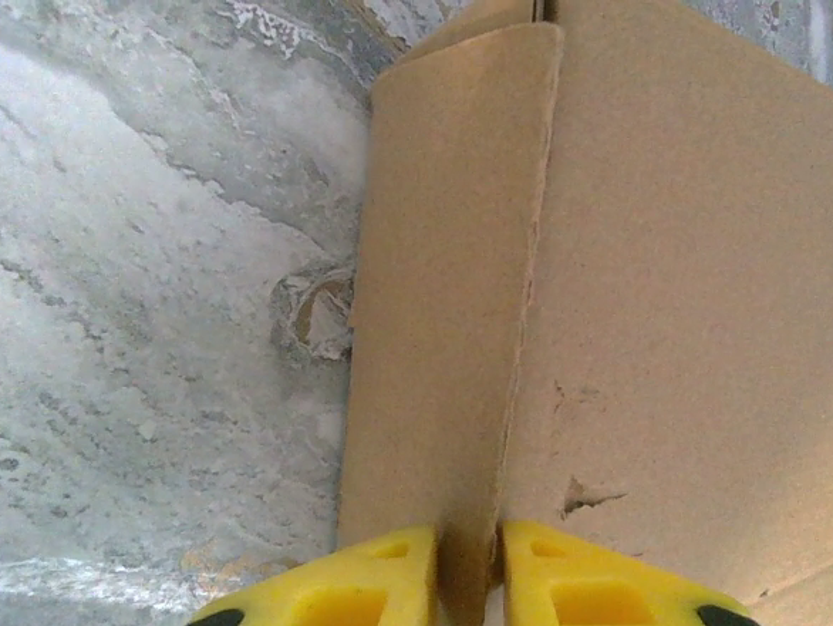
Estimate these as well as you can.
Input: How far left/right must the TCP travel to sit in line with the paper box located at (629, 309)? [centimeters] Roughly is fine.
Output: 3 right
Input: Along the approach direction, how far must the gripper still advance to reach the paper box located at (629, 309)? [centimeters] Roughly is fine. Just the number.
Output: 2
Input: Based on the hand-eye camera, up or down to aim at the paper box located at (629, 309)?
Output: up
